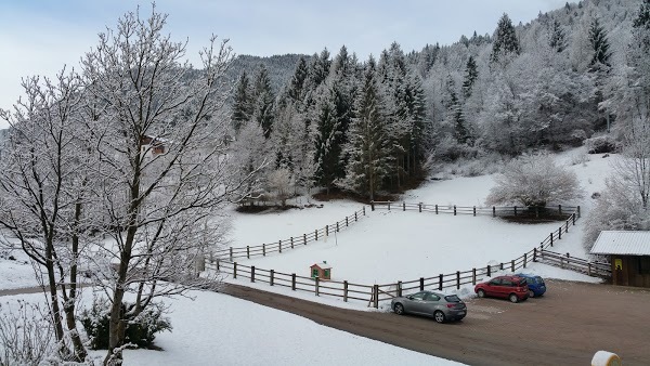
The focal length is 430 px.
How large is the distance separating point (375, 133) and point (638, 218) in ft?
97.4

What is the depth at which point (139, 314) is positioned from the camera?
28.2 feet

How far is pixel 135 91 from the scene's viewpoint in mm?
7473

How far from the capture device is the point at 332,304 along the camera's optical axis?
2086 centimetres

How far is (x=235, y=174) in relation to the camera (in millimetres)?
8438

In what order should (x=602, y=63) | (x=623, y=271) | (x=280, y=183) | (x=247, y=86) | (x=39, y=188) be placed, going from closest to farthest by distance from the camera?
(x=39, y=188) < (x=623, y=271) < (x=280, y=183) < (x=602, y=63) < (x=247, y=86)

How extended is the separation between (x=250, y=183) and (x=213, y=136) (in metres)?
1.52

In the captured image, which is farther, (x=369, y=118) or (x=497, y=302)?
(x=369, y=118)

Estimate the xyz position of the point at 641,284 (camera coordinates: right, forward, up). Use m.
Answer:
(18.38, 25.19, -5.87)

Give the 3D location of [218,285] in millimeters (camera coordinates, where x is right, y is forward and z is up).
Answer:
(-2553, 10391, -2449)

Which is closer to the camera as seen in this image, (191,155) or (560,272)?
(191,155)

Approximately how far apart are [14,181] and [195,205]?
3265mm

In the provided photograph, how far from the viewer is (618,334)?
50.6 feet

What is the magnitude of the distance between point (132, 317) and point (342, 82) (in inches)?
2211

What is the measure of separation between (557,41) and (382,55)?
29.0 metres

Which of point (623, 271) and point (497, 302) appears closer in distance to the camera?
point (497, 302)

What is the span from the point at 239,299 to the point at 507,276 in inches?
529

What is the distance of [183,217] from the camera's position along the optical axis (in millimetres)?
8156

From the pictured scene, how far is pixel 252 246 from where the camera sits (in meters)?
37.0

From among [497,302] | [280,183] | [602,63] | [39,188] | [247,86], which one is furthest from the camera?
[247,86]

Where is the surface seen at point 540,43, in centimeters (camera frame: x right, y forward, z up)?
(3571, 7212, 2312)

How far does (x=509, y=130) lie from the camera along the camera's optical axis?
5741 centimetres

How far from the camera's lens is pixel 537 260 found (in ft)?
96.4
